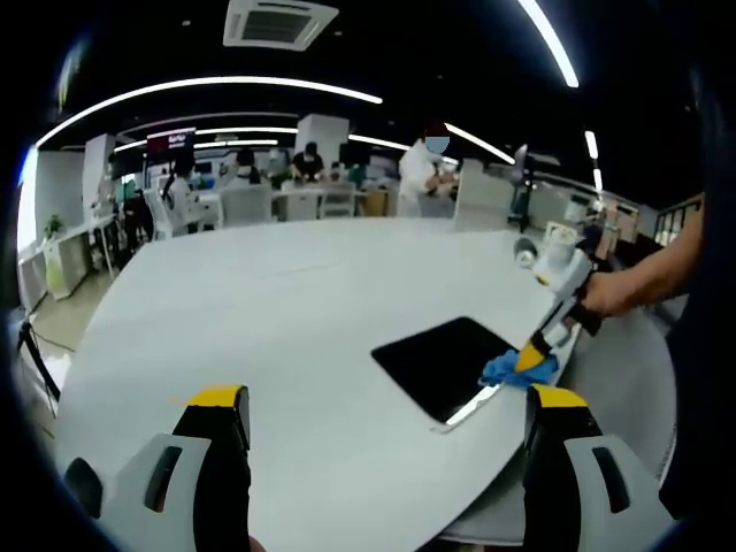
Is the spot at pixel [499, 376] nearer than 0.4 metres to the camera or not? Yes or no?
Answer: Yes.
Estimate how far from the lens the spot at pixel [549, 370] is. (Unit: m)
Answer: The depth is 0.259 metres.
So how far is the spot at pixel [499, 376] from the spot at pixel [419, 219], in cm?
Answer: Straight line: 139.8 centimetres.
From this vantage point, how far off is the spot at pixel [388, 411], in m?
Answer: Approximately 0.263 metres.
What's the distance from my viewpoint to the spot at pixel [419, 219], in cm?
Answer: 158.1 centimetres or so.
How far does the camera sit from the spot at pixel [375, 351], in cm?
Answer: Close to 36.0 centimetres.
